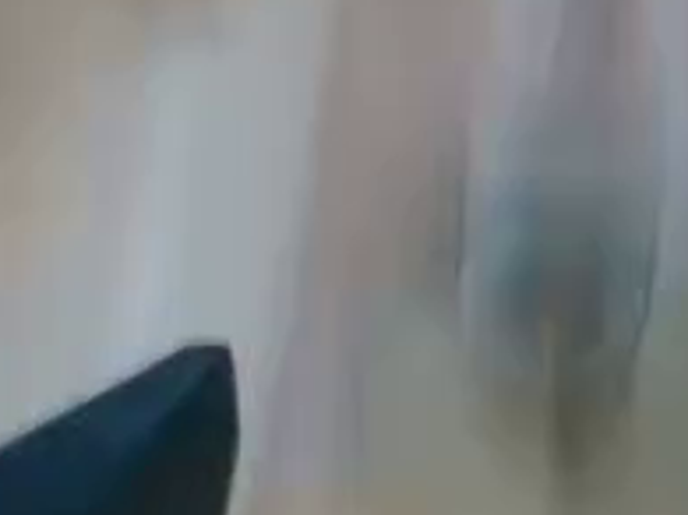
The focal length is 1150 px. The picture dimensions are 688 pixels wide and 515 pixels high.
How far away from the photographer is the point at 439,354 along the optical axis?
0.908ft

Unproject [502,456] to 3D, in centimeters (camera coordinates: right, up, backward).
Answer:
(3.7, -4.6, -26.7)

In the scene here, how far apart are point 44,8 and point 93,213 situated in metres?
0.066

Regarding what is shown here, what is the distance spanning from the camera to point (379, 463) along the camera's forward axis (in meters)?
0.271

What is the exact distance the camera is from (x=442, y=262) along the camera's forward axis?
28.3 cm

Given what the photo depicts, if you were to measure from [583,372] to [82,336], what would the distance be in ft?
0.408

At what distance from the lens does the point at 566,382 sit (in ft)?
0.885

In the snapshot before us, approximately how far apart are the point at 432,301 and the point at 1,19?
148 millimetres

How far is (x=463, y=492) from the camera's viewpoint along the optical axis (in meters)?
0.266

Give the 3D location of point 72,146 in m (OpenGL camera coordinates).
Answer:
(-0.072, 0.030, -0.310)

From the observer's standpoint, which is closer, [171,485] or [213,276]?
[171,485]

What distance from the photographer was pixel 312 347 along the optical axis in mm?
283

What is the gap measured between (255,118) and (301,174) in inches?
0.83

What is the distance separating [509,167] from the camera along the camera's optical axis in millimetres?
288

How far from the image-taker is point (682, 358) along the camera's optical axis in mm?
267

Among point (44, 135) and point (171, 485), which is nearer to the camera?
point (171, 485)

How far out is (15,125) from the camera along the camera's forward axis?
1.033 ft

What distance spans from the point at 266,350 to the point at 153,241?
1.67 inches

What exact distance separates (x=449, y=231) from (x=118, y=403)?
7.82 inches

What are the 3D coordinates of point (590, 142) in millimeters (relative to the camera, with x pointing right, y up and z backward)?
(63, 29, -287)
